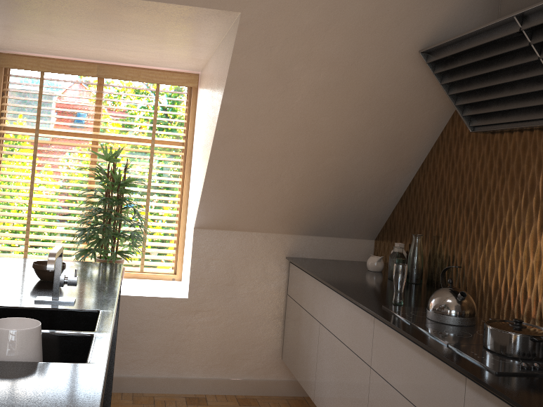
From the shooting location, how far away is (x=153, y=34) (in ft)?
10.9

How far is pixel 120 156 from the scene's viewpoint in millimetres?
4502

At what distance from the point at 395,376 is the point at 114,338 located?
1.64m

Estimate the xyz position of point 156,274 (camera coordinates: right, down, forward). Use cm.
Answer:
(-87, 53, 469)

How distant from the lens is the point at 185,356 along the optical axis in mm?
4152

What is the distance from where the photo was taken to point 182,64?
14.0ft

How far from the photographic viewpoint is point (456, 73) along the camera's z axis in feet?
9.45

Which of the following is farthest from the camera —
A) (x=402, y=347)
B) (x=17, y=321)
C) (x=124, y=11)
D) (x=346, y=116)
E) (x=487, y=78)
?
(x=346, y=116)

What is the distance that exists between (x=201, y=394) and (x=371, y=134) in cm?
205

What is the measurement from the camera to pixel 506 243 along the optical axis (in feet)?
9.40

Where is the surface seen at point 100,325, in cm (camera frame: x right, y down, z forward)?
(-58, 41, 213)

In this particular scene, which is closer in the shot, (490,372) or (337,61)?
(490,372)

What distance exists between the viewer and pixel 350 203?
13.1 ft

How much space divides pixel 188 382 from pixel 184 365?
0.36 ft

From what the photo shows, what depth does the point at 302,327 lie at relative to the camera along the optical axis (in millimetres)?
3820

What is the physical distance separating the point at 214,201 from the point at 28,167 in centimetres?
151

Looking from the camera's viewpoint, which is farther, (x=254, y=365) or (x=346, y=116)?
(x=254, y=365)

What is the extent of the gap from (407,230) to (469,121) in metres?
0.99

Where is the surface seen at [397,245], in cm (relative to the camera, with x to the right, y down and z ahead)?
(76, 25, 383)

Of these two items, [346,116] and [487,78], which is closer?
[487,78]

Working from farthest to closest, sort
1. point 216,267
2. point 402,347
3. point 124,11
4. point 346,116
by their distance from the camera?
point 216,267 → point 346,116 → point 124,11 → point 402,347

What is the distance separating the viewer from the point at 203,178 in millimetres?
3765

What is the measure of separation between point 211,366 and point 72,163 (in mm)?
1785
